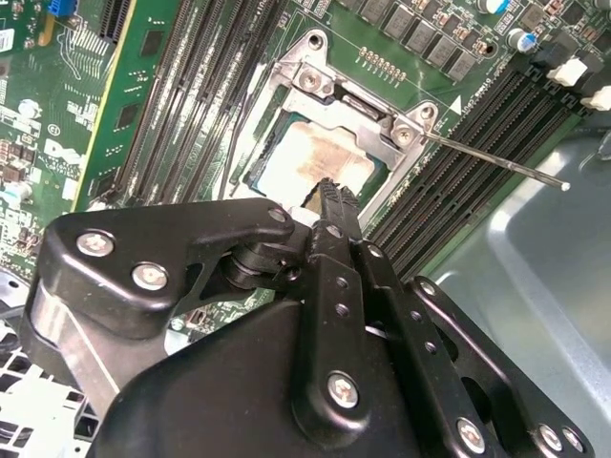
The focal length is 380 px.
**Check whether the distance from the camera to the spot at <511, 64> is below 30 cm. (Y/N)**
Y.

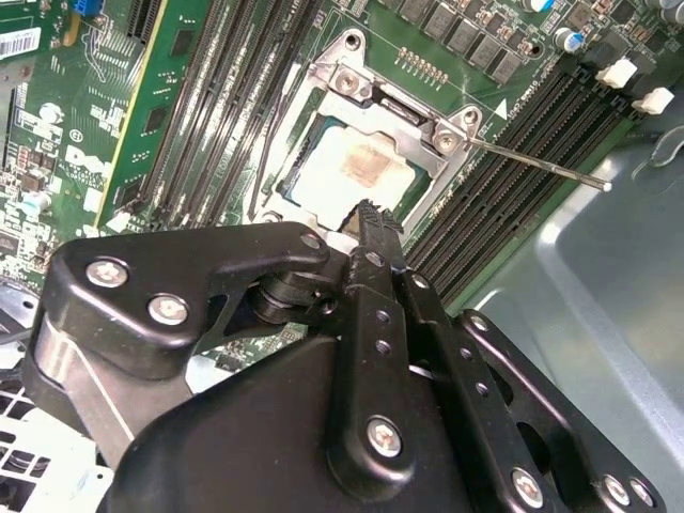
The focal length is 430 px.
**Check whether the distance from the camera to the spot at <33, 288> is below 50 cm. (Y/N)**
Y.

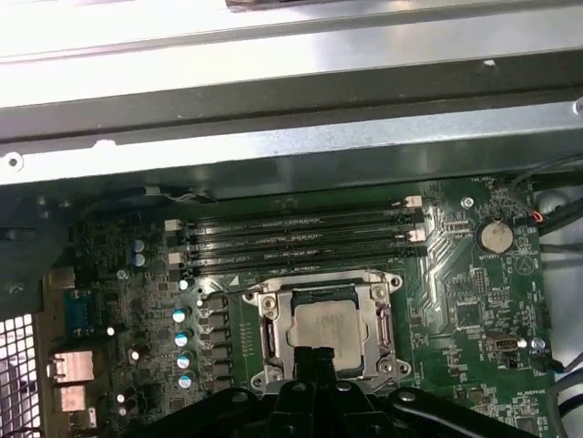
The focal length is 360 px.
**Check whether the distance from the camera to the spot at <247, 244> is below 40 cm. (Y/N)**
Y.

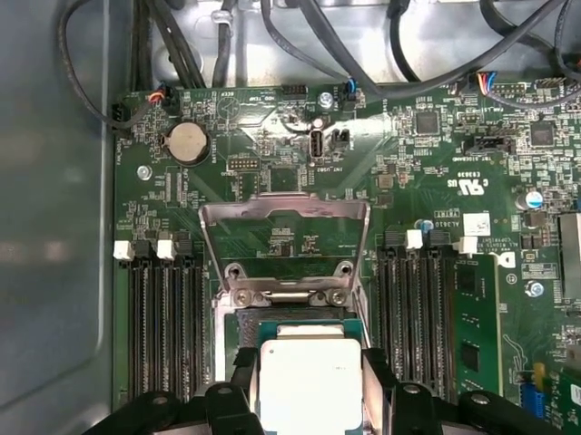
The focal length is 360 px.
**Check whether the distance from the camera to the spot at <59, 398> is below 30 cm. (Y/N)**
Y.

